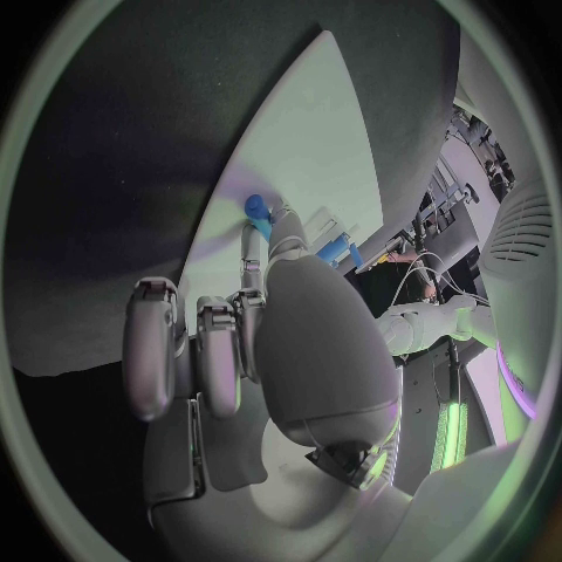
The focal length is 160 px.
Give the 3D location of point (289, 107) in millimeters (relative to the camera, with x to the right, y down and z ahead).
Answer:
(7, -70, 61)

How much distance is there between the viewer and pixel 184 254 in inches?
4.48

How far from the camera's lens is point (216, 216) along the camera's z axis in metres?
0.099

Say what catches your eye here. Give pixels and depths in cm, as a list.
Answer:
- board (317, 141): 8.4 cm

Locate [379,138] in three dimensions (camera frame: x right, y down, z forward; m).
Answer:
(0.091, -0.100, 0.100)

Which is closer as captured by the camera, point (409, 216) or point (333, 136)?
point (333, 136)

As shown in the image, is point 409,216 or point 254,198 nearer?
point 254,198

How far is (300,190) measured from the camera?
11.6cm

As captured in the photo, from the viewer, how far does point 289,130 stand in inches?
2.85

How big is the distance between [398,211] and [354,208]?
9.73 inches

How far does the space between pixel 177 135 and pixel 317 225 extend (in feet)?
0.463

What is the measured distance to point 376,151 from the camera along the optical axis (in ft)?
0.369

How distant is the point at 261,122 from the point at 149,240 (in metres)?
0.089

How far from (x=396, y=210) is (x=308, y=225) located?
28.9 cm

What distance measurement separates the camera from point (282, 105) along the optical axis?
2.34 inches

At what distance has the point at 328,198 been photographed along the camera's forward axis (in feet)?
0.466

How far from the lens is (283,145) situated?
79 millimetres

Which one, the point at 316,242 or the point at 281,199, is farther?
the point at 316,242
